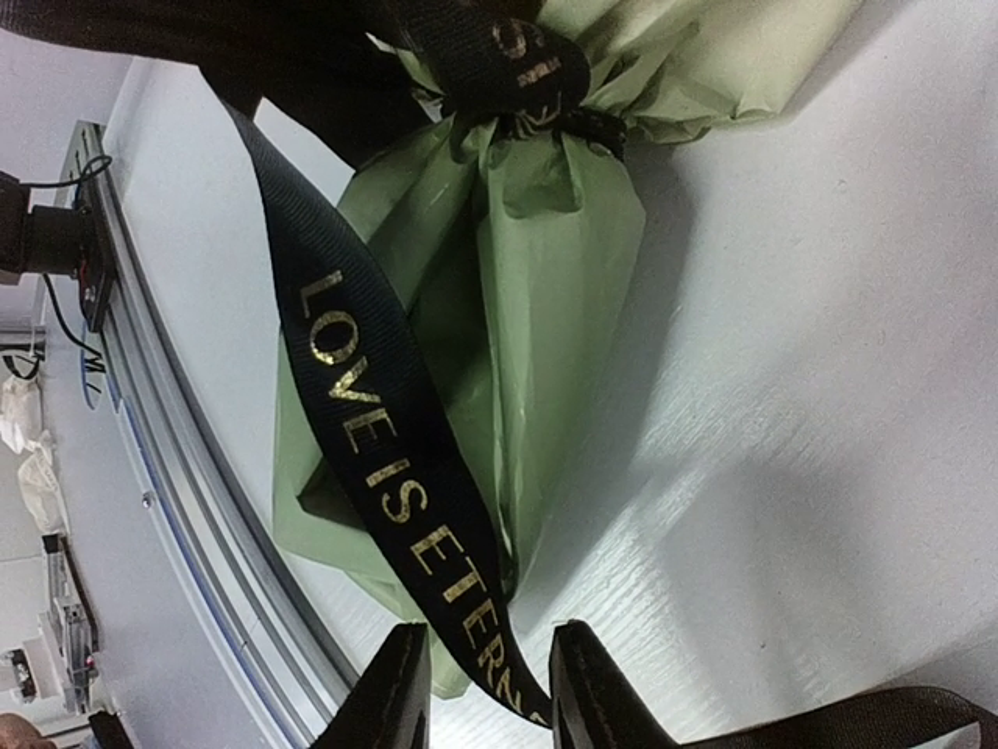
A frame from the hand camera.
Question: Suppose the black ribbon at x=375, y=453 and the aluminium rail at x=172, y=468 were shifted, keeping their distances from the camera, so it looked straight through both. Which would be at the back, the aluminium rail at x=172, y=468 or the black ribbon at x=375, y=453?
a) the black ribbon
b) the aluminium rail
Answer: b)

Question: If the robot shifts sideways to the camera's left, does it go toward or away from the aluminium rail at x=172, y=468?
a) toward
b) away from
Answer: a)

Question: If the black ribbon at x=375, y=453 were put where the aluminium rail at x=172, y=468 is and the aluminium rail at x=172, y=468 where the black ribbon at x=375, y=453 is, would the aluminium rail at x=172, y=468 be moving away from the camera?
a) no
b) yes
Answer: a)

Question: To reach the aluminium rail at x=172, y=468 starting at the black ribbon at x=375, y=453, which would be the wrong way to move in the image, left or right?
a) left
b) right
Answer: b)

